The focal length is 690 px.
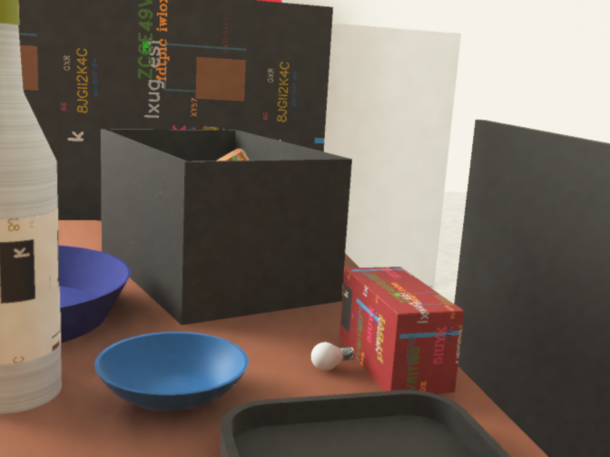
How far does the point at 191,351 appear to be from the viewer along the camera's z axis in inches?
24.10

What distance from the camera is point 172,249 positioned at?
724mm

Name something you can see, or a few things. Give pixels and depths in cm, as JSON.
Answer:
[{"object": "bottle", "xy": [3, 232], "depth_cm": 49.4}, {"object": "bowl", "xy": [171, 369], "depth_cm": 60.1}, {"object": "bulb", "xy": [330, 355], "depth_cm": 61.8}, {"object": "box", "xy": [400, 329], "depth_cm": 57.0}]

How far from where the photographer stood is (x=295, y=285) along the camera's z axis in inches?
30.72

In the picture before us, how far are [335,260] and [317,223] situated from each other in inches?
2.13

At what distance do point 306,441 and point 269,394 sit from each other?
0.268 ft

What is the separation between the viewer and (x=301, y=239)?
771mm

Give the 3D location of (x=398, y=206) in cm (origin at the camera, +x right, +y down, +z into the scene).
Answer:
(40.3, -9.6, 296.6)

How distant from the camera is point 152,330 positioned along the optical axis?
27.53 inches

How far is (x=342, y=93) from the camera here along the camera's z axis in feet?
9.18

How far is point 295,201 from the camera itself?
0.76 m

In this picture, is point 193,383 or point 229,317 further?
point 229,317

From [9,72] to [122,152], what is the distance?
357 mm

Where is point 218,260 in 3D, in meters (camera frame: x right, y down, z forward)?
(-0.090, 0.034, 0.722)

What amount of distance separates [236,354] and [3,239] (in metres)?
0.21

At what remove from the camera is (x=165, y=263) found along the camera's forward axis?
0.74 metres
